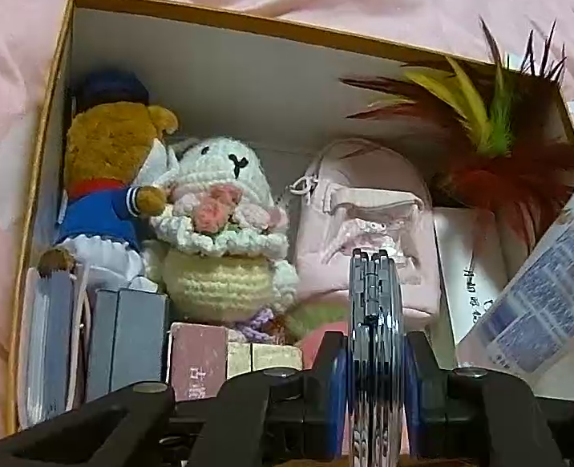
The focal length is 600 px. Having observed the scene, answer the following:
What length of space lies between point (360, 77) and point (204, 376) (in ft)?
0.64

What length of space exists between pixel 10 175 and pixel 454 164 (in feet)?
0.84

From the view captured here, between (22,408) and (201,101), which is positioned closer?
(22,408)

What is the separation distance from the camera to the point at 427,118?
33.5 cm

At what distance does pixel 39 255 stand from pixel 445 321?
23.2cm

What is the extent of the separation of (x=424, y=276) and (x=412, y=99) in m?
0.10

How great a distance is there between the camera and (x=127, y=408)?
0.319ft

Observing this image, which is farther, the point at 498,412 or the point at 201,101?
the point at 201,101

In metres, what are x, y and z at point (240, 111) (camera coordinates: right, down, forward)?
(-0.029, -0.073, 0.355)

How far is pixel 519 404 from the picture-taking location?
0.299 feet

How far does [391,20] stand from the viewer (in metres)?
0.53

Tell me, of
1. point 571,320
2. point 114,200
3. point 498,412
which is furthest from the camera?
point 114,200

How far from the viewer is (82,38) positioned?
0.29 metres

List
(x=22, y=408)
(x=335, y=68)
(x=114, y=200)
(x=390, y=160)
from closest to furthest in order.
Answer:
(x=22, y=408), (x=114, y=200), (x=335, y=68), (x=390, y=160)

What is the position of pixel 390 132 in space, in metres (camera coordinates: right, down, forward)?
(0.065, -0.063, 0.369)

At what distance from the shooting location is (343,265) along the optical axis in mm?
335

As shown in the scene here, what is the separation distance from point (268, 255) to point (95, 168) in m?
0.10

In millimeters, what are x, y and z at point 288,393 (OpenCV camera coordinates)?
(0, 31, 112)

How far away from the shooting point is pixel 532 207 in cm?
34.5

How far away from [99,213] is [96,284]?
0.116 feet

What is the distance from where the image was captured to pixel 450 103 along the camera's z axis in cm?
32.9

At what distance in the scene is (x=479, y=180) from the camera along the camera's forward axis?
1.173ft

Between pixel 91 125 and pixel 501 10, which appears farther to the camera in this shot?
pixel 501 10
